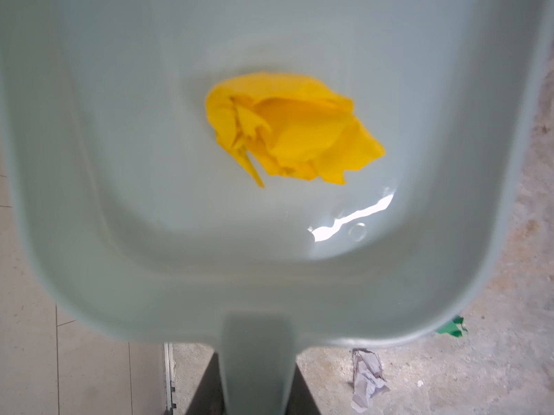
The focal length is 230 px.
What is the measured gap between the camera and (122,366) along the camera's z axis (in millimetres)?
371

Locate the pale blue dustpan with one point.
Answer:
(149,222)

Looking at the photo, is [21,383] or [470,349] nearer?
[21,383]

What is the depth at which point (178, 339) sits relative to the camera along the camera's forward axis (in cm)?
9.4

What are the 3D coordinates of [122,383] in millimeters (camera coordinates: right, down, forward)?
(-273, 290, 364)

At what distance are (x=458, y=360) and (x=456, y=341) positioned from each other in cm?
2.2

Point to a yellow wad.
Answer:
[286, 125]

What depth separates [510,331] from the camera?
33.2 cm

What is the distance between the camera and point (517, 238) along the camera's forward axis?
34.1 centimetres

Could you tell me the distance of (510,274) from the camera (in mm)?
339

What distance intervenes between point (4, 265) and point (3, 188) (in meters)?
0.090

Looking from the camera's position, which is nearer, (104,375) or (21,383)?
(21,383)

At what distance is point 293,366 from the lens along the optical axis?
0.069 m

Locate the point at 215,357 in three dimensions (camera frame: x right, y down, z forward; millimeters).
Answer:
(-19, 44, 69)

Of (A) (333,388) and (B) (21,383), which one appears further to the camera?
(A) (333,388)

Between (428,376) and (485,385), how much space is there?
0.205 feet

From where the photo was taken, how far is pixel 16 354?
0.237 metres

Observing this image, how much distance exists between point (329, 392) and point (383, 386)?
0.078 m

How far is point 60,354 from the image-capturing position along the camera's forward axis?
0.282 m
